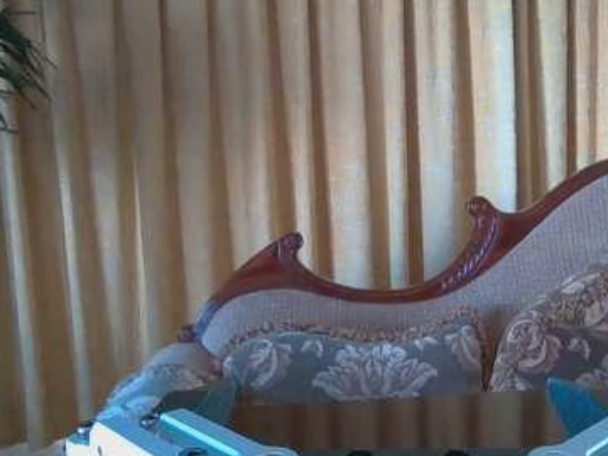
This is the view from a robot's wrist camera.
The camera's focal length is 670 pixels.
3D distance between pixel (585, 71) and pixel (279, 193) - 1.24 m.
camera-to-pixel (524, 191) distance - 2.41 m.
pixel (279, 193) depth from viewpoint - 2.49 m.
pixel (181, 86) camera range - 2.47 m.
